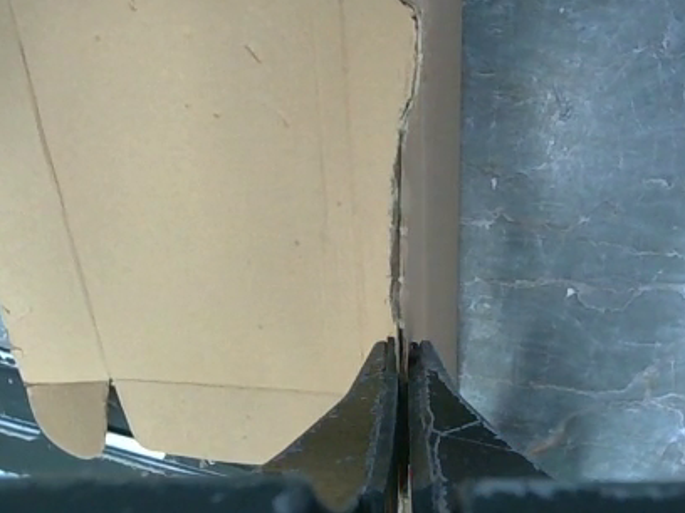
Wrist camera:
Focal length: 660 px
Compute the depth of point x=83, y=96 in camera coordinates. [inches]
about 15 inches
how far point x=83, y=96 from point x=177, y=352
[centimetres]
about 17 centimetres
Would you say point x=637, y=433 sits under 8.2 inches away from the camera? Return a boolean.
false
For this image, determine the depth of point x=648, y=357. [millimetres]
about 374 millimetres
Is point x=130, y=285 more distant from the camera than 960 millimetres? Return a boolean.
false
